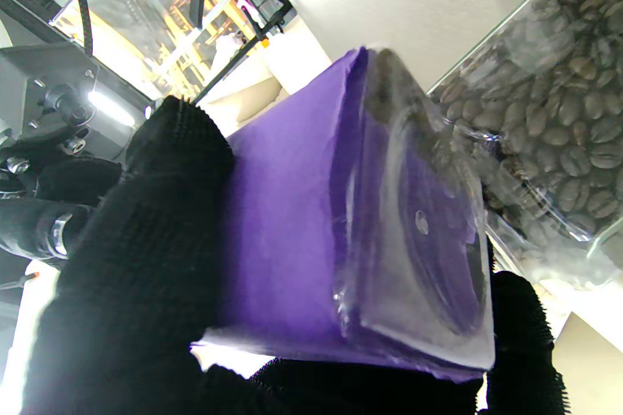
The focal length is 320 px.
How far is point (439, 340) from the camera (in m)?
0.066
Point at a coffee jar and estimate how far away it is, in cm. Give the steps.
Pixel: (296, 230)
Edges: (346, 362), (386, 49)
Size in pixels = sqrt((386 - 346)^2 + (362 - 49)^2) = 316 px
Actual size ≈ 6.4 cm
Depth = focal length * actual size / size in pixels = 320 * 6.4 / 316 = 6.5 cm
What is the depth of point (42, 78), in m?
0.148
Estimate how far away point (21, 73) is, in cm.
14.2
